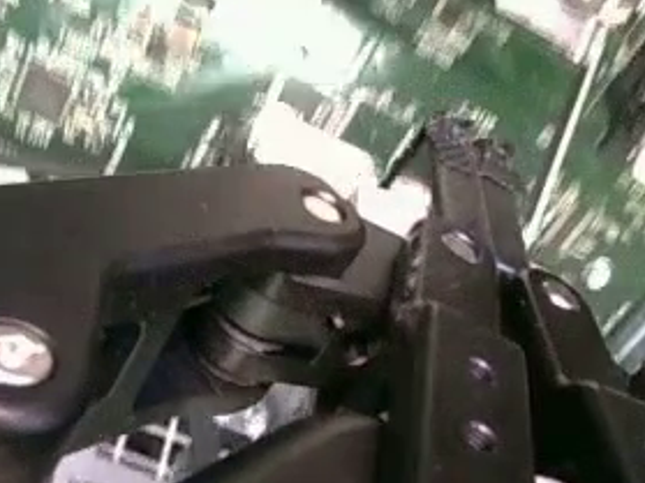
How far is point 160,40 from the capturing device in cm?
21.4

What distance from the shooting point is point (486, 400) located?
0.289 feet

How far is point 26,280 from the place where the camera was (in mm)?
79

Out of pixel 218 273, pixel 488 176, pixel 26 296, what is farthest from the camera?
pixel 488 176

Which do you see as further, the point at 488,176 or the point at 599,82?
the point at 599,82

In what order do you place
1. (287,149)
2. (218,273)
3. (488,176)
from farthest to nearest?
(287,149) > (488,176) > (218,273)

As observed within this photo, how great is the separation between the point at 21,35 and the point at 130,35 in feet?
0.082

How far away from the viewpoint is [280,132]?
224 millimetres

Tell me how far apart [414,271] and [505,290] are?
0.070 feet

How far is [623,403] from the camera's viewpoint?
100 millimetres

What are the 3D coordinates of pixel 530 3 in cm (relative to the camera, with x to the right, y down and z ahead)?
(4.6, -5.3, 20.1)

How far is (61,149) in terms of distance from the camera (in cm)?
23.1

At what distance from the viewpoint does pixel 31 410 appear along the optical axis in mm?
68

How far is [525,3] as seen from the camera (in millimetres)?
201

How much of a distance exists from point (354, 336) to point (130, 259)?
0.035 m

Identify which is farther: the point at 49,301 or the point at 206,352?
the point at 206,352

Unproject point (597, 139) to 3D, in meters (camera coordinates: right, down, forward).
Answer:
(0.068, -0.025, 0.221)

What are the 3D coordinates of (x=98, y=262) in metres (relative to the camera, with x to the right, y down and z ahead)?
(-0.020, 0.002, 0.086)

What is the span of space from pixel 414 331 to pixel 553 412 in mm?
20

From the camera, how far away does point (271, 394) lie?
0.116m

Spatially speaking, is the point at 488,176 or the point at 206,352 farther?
the point at 488,176

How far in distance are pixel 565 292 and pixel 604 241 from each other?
113 millimetres

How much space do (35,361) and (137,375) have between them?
0.029 m
